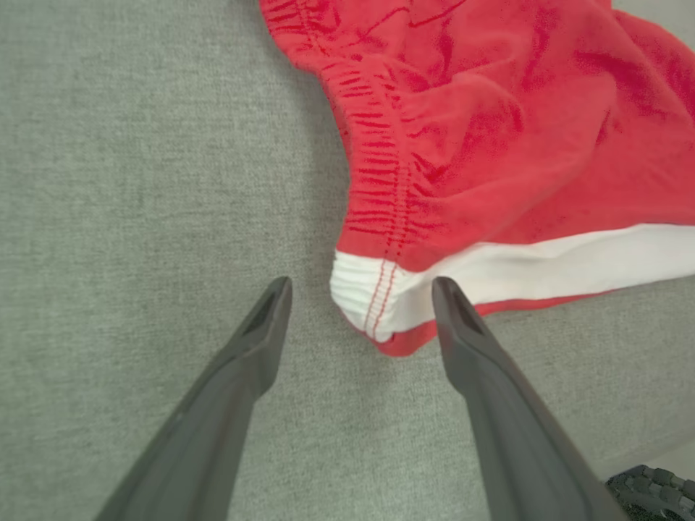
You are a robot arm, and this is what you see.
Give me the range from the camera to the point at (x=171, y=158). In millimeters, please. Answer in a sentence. The point at (x=171, y=158) is at a depth of 114 mm.
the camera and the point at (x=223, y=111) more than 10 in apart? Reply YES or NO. NO
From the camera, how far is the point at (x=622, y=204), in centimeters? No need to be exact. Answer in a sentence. Along the camera's viewing axis, the point at (x=622, y=204) is 15 cm out.
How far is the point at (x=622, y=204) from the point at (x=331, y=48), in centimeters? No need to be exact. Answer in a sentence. The point at (x=331, y=48) lies at a distance from the point at (x=622, y=204) of about 14 cm.
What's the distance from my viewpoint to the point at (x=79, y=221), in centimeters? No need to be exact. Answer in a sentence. The point at (x=79, y=221) lies at roughly 10 cm from the camera.
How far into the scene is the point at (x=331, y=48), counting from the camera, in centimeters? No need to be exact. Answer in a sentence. The range from the camera to the point at (x=331, y=48) is 13 cm.
